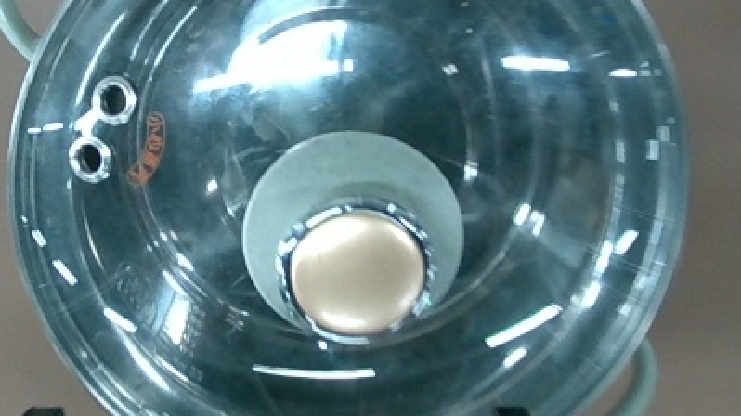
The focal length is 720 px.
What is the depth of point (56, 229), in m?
0.27
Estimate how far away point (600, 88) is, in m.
0.26
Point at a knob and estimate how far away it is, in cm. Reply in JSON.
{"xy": [361, 270], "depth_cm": 19.9}
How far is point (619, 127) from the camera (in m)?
0.26
